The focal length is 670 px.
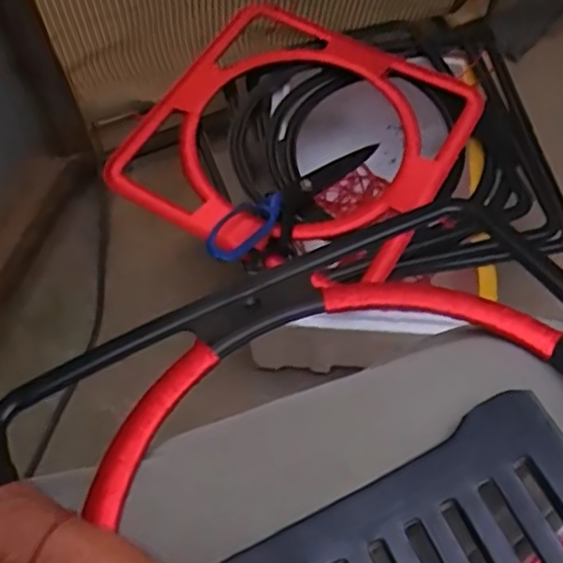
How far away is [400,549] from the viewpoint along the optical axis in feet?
1.013

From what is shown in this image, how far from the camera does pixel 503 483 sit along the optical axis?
12.07 inches

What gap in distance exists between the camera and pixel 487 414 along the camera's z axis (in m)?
0.318

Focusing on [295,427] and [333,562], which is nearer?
[333,562]

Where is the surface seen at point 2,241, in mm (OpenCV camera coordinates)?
(-340, -50, 835)

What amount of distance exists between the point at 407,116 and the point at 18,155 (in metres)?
0.486

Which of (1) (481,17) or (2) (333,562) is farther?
(1) (481,17)

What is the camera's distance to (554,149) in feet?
3.036

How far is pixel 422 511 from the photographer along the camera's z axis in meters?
0.312

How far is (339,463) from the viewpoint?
1.094ft

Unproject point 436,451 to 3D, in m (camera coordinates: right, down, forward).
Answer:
(0.073, 0.080, 0.320)

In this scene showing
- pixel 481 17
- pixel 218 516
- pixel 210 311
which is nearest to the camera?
pixel 218 516

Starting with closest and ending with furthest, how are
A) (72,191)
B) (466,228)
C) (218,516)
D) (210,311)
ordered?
(218,516), (210,311), (466,228), (72,191)

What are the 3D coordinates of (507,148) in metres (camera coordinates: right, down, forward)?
(0.266, -0.157, 0.780)

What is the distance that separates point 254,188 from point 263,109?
0.110 meters

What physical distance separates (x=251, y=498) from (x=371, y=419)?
0.071 m

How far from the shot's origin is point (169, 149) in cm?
100.6

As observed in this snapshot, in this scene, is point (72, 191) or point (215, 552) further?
point (72, 191)

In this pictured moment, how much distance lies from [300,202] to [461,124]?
0.219 meters

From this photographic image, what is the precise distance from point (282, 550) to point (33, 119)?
68.9 cm

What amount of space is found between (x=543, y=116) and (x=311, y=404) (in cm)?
75.7

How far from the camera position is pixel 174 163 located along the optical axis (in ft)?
3.279

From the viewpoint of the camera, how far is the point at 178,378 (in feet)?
1.182
